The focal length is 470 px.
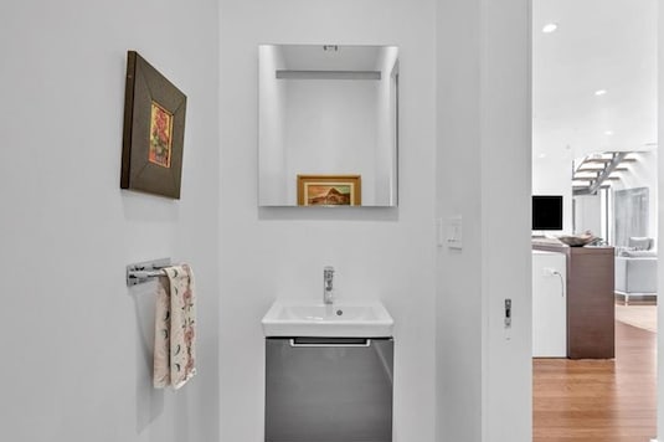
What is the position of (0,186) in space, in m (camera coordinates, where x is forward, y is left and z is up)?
(0.85, 0.58, 0.06)

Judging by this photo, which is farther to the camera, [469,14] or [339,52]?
[339,52]

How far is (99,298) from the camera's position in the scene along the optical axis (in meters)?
1.20

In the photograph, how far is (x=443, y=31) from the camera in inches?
91.3

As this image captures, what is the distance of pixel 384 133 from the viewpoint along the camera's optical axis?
2509 mm

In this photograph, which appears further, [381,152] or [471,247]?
[381,152]

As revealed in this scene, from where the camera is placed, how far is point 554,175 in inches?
386

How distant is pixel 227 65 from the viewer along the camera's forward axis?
98.0 inches

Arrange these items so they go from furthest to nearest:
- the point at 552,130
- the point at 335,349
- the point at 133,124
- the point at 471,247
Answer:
the point at 552,130
the point at 335,349
the point at 471,247
the point at 133,124

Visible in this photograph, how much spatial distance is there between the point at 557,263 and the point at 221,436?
343 cm

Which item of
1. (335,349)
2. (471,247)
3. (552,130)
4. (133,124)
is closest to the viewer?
(133,124)

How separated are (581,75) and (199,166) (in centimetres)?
411

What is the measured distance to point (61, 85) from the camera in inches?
41.2

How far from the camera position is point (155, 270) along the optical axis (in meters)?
1.52

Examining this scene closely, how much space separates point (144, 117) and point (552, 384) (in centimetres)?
356

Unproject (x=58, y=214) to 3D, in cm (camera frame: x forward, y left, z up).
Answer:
(103, 58, 1)

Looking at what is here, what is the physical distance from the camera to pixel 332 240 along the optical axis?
8.21ft

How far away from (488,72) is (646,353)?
4209mm

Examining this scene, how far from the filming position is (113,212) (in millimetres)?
1281

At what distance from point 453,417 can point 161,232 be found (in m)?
1.45

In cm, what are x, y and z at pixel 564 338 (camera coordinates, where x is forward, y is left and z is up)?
(433, -216, -109)

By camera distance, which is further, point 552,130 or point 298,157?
point 552,130

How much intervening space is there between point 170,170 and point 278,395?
1.16 metres
